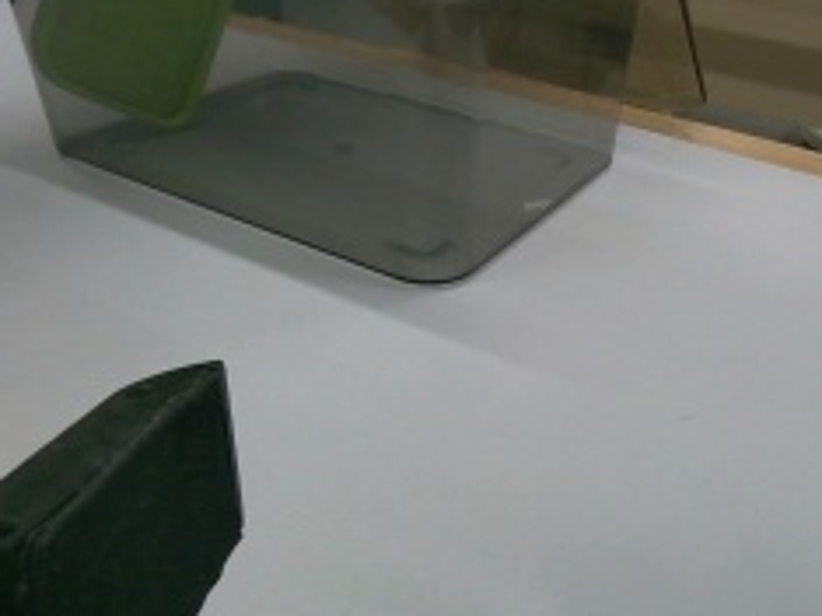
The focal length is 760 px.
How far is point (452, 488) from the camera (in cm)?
19.8
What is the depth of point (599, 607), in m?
0.171
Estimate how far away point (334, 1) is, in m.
0.227
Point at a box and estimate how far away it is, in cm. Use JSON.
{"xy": [351, 78], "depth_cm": 23.9}
